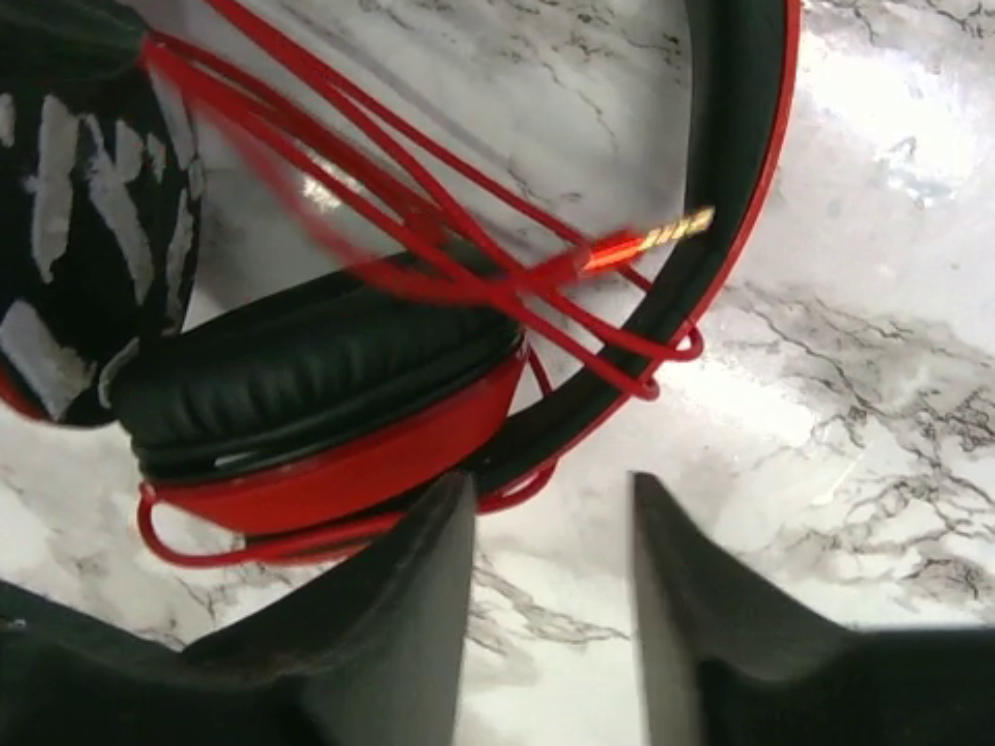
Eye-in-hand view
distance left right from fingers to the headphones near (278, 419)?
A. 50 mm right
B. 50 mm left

B

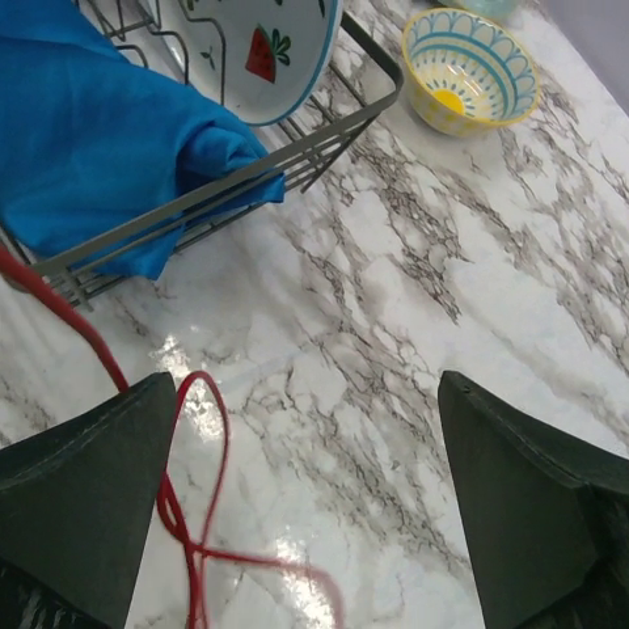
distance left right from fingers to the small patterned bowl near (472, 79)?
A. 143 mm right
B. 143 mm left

A

